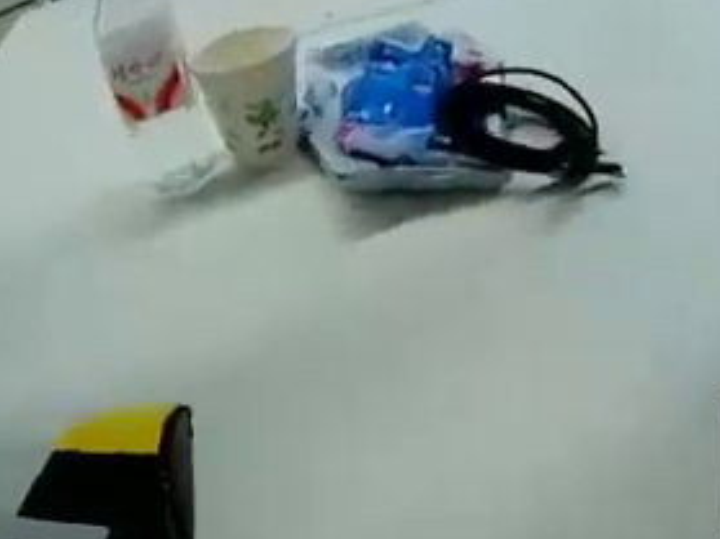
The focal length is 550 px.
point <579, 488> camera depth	0.192 m
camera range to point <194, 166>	0.362 m
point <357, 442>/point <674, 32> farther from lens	Point <674, 32>
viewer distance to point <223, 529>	0.205 m
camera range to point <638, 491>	0.185 m
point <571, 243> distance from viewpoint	0.282 m
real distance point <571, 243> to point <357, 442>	0.156 m
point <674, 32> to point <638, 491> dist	0.471 m
